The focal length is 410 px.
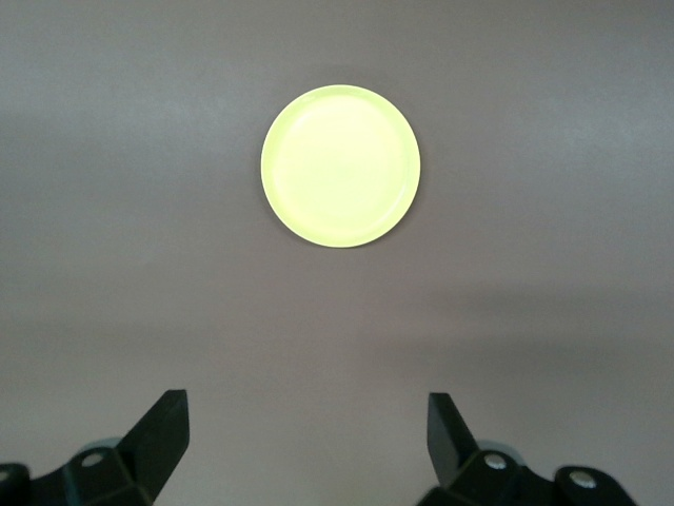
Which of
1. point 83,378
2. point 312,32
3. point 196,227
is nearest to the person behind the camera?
point 312,32

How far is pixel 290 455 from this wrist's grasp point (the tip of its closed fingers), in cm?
43.6

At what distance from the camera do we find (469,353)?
512mm

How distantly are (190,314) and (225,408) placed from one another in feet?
0.44

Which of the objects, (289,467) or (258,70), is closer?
(258,70)

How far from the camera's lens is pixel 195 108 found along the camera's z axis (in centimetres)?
48.4

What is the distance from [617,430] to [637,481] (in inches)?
2.91

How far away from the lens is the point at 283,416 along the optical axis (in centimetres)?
53.5

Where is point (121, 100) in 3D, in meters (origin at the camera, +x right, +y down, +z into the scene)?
(-0.263, -0.185, 0.486)

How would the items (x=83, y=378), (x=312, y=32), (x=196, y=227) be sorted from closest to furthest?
(x=312, y=32), (x=196, y=227), (x=83, y=378)

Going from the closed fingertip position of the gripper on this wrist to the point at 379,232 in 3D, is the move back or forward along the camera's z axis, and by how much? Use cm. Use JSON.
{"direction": "forward", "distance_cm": 32.4}

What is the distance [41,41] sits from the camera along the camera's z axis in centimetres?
48.1

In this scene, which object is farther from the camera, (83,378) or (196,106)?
(83,378)

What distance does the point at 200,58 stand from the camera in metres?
0.48

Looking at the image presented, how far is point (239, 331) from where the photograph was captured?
52.1cm

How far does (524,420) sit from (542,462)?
6.4cm

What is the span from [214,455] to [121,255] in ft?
0.96

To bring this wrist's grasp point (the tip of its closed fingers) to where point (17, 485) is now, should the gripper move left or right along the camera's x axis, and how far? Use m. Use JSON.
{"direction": "left", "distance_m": 0.066}

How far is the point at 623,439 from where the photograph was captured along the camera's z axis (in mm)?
516

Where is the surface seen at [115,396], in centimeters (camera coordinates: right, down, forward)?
(-30.1, 19.1, 54.2)

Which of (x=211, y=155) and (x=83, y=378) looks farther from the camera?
(x=83, y=378)

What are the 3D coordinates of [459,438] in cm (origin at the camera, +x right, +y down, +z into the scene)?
(3.4, 5.3, 11.6)

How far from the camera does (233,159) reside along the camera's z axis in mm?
491

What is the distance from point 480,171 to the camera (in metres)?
0.48

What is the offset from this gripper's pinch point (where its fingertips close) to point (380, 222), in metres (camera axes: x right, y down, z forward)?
(0.060, -0.097, 0.323)

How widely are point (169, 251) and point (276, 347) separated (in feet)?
0.60

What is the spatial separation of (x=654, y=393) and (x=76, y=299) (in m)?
0.75
